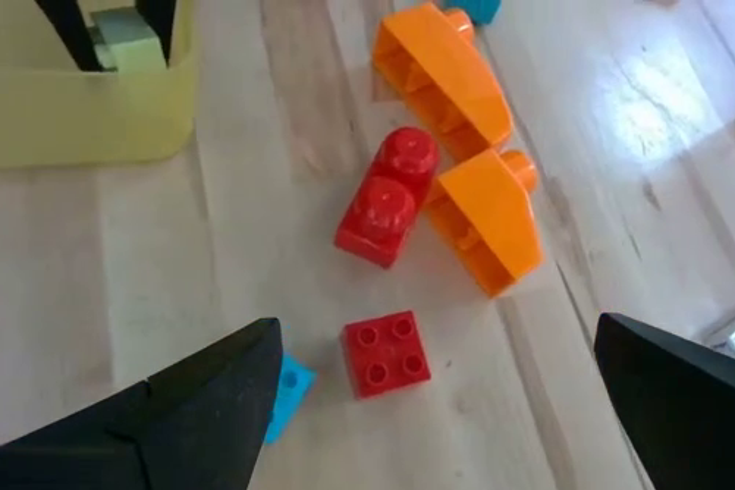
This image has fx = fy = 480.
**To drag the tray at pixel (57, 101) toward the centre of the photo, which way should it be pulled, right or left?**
right

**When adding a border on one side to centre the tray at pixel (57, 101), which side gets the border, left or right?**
left

